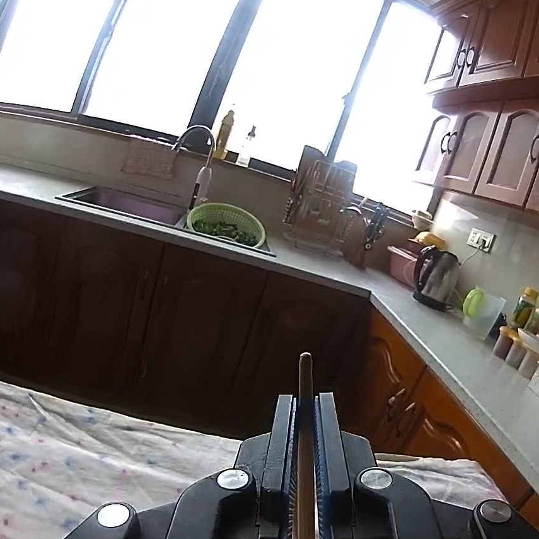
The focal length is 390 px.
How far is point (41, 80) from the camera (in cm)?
143.1
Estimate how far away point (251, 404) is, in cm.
142.8
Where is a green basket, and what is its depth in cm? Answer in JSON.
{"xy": [212, 211], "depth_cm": 146.9}
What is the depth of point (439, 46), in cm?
151.7
